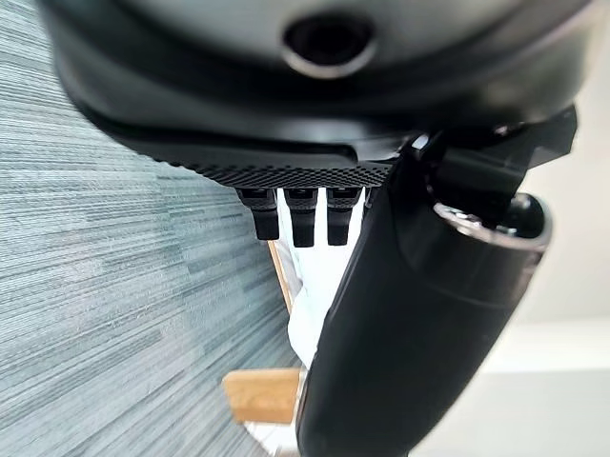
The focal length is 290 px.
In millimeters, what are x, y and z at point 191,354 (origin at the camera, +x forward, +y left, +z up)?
(801, 353, -319)

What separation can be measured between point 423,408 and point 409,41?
0.249 ft

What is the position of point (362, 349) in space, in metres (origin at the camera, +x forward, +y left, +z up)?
(0.069, -0.010, -0.026)

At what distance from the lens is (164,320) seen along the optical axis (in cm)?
75.1

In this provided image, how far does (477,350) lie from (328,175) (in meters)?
0.056

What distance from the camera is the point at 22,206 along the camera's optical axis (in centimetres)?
54.8

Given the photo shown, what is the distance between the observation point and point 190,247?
85.8cm

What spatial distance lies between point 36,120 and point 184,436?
804 mm

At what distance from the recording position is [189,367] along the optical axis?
0.791 meters

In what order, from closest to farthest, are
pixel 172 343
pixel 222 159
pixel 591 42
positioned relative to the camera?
1. pixel 591 42
2. pixel 222 159
3. pixel 172 343

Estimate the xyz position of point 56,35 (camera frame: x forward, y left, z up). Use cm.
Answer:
(4.3, 4.0, 3.1)

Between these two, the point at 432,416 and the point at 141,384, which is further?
the point at 141,384

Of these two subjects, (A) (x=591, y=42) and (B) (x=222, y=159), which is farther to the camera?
(B) (x=222, y=159)

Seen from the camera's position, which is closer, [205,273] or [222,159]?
[222,159]

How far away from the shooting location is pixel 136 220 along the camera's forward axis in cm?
73.7

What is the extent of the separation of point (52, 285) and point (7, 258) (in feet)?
0.282

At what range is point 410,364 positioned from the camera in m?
0.066

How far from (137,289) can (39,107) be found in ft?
1.438

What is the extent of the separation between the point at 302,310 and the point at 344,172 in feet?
2.138

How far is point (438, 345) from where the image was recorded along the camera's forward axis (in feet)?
0.206

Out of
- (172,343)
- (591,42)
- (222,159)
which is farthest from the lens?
(172,343)

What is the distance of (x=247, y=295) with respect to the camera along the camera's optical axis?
1043mm

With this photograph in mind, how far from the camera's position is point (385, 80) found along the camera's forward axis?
0.153ft
